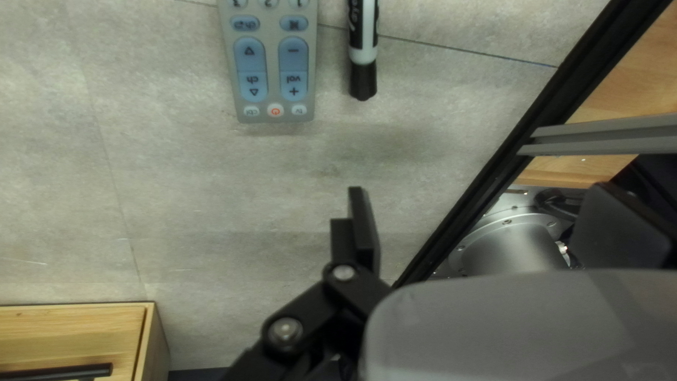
<question>With respect to the remote located at (269, 25), what is the relative position of the black cap located at (363, 72) along the camera's left/right, up/down and forward/back axes?</question>
<answer>1.9 inches right, 0.4 inches down, 1.4 inches forward</answer>
<question>is the black cap located at (363, 72) too wide for a gripper opening of 1.5 inches? Answer yes or no.</question>
<answer>no</answer>
